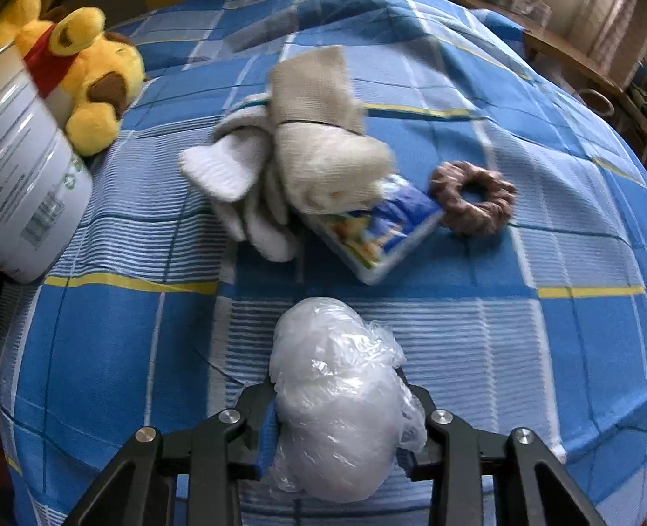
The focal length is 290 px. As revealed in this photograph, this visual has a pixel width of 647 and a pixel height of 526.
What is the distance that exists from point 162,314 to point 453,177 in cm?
17.5

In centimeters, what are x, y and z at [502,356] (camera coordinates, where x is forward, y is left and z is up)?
(12.0, -9.2, -4.7)

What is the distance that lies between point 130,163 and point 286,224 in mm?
159

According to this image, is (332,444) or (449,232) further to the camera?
(449,232)

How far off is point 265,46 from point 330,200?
0.349 m

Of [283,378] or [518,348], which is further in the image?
[518,348]

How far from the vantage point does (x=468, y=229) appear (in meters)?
0.144

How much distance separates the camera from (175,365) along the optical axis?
0.395 feet

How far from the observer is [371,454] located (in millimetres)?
73

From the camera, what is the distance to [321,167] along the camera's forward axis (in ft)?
0.339

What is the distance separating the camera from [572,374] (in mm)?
110

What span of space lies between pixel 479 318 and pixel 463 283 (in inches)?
0.83

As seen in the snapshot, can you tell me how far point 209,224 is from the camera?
15.6cm

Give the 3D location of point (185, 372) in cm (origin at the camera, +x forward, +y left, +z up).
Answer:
(11.9, 6.7, -5.1)

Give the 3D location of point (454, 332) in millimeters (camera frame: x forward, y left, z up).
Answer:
(128, -65, -34)

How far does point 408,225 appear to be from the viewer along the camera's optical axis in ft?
0.420

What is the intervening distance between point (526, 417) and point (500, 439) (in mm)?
66

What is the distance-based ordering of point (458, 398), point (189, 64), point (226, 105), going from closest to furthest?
point (458, 398) → point (226, 105) → point (189, 64)

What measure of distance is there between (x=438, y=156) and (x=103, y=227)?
0.242m

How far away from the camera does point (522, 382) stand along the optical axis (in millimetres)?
112

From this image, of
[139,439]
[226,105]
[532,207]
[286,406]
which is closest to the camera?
[139,439]

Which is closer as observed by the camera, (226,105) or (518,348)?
(518,348)

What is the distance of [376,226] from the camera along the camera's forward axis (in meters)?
0.127
